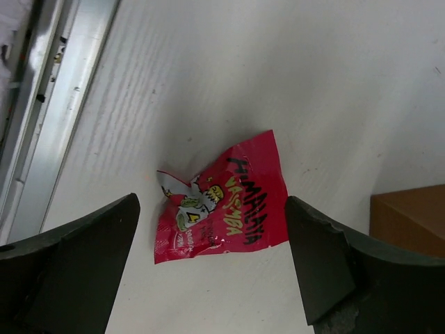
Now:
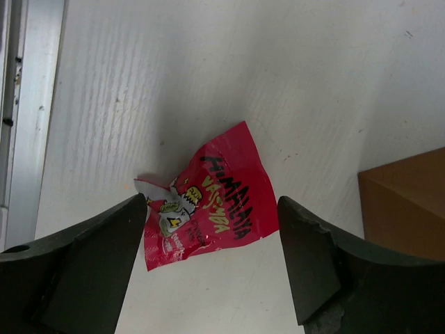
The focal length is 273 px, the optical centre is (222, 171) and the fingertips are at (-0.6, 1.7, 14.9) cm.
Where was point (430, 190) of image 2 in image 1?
[443, 220]
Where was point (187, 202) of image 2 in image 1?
[208, 200]
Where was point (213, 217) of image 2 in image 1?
[228, 219]
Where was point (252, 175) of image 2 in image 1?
[271, 183]
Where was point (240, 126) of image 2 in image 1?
[267, 134]
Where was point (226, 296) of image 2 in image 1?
[225, 301]
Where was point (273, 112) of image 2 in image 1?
[299, 125]
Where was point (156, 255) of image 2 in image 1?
[165, 249]
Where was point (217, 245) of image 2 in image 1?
[225, 248]
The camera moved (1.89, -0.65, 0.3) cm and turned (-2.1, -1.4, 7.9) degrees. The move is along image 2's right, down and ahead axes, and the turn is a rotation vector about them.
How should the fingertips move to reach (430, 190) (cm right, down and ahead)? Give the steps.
Same point in image 1: (443, 220)
Lens distortion: small
Corrected for the turn = (443, 220) rotated by (2.1, 1.4, -7.9) degrees = (457, 179)
Parallax in x = 457 - 430 = 27 px
Pixels from centre = 457 - 222 = 235 px
Depth = (focal length × move right - pixels from centre × move ahead) / parallax = (273 × 1.89 - 235 × 0.3) / 27 = (515.97 - 70.5) / 27 = 445.47 / 27 = 16.5 cm
Right of the camera ≈ 12.8 cm
Down from the camera ≈ 1.2 cm
Offset = (right, down, depth) - fingertips = (12.8, 1.2, 16.5) - (-0.6, 1.7, 14.9) = (13.4, -0.5, 1.6) cm
Between the fingers? no
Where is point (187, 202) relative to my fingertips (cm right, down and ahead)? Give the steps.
Same point in image 1: (208, 200)
Lens distortion: small
Corrected for the turn = (208, 200) rotated by (2.1, 1.4, -7.9) degrees = (218, 191)
Parallax in x = 218 - 187 = 31 px
Pixels from centre = 218 - 222 = -4 px
Depth = (focal length × move right - pixels from centre × move ahead) / parallax = (273 × 1.89 - (-4) × 0.3) / 31 = (515.97 - (-1.2)) / 31 = 517.17 / 31 = 16.7 cm
Right of the camera = (x - centre x) × depth / focal length = (187 - 222) × 16.7 / 273 = -2.1 cm
Down from the camera = (y - centre y) × depth / focal length = (202 - 171) × 16.7 / 273 = 1.9 cm
Offset = (right, down, depth) - fingertips = (-2.1, 1.9, 16.7) - (-0.6, 1.7, 14.9) = (-1.5, 0.2, 1.8) cm
Between the fingers? maybe
